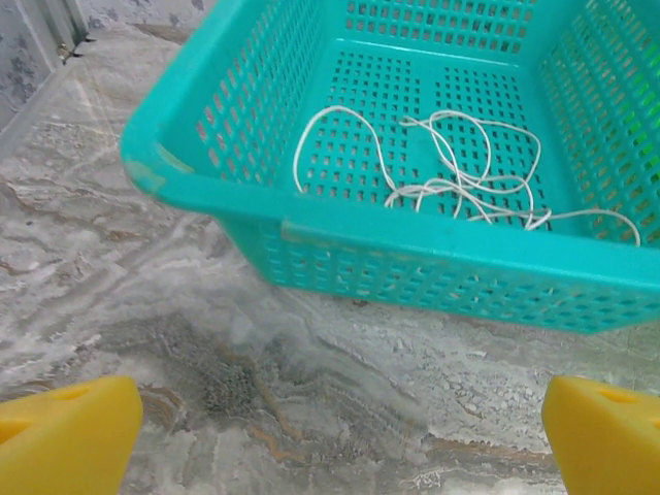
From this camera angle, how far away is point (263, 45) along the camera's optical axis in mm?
228

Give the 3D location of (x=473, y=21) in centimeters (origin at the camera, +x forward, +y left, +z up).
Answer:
(36.4, -12.6, 20.6)

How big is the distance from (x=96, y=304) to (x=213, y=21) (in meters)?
0.154

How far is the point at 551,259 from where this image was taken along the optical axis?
0.118 meters

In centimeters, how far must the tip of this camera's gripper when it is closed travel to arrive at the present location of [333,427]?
10.3

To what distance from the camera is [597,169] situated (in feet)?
0.847

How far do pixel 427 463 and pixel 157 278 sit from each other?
16.6cm

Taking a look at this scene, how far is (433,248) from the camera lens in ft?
0.389

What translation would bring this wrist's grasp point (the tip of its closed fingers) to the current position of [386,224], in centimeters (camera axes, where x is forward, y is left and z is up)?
(2.8, -1.4, 4.2)

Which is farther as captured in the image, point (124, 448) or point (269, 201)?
point (269, 201)

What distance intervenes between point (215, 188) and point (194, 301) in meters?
0.111

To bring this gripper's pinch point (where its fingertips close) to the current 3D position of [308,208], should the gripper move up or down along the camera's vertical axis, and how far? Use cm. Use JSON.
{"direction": "up", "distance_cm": 4.7}

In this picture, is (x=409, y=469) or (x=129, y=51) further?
(x=129, y=51)

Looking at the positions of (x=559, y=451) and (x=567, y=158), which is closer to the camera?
(x=559, y=451)

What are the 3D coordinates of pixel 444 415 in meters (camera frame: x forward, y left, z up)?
(0.191, -0.052, -0.079)

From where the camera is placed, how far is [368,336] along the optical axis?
21.2cm

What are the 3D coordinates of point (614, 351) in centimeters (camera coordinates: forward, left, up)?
(21.7, -15.2, -5.6)

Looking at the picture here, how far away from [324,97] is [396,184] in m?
0.110

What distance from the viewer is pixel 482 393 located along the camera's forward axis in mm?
199

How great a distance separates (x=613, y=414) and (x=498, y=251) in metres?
0.055

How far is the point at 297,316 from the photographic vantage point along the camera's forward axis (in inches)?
8.51

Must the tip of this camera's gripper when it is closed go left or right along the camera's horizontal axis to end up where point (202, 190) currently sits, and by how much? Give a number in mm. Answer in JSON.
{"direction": "left", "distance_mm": 42}

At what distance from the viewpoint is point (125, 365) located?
0.194m

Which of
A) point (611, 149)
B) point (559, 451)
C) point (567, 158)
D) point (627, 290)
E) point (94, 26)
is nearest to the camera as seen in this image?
point (559, 451)

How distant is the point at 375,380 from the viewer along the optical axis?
199mm

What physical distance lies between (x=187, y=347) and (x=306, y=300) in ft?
0.214

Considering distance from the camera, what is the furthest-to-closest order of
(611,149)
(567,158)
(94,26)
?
1. (94,26)
2. (567,158)
3. (611,149)
